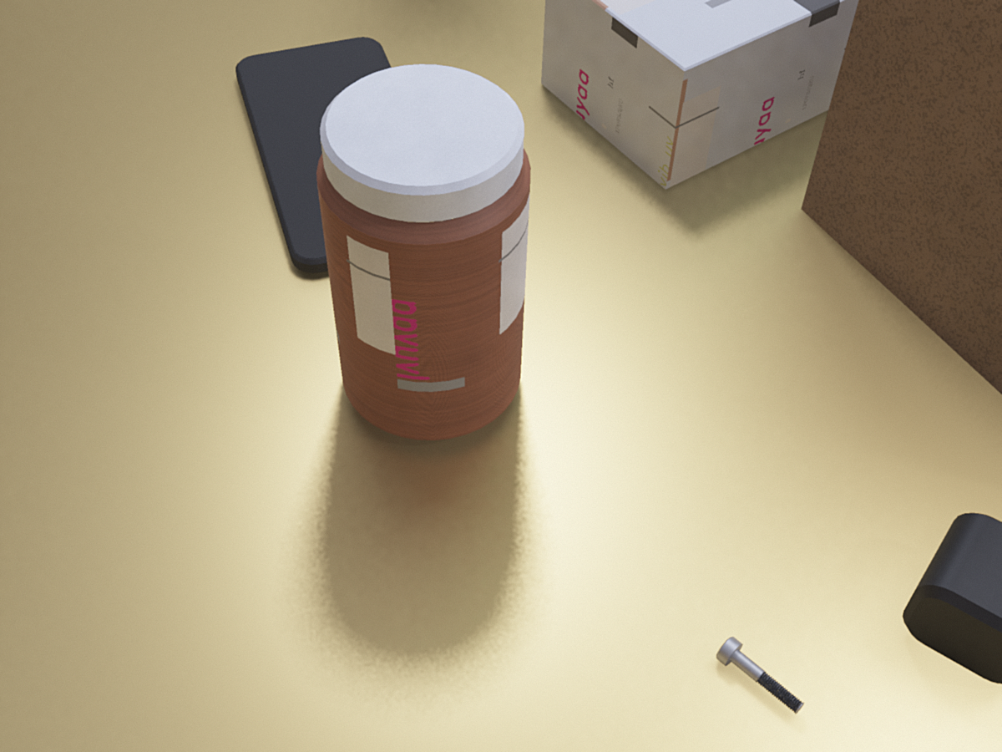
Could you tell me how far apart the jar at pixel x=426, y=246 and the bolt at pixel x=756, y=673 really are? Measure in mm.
177

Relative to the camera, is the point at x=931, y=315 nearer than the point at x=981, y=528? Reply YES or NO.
NO

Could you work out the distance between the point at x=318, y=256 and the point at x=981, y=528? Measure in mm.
284

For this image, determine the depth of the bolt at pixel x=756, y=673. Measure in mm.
401

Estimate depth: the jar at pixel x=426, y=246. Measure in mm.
384

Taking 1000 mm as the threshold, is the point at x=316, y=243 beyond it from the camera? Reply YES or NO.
NO

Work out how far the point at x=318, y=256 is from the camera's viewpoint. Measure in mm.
521

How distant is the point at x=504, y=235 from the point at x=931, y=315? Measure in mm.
211

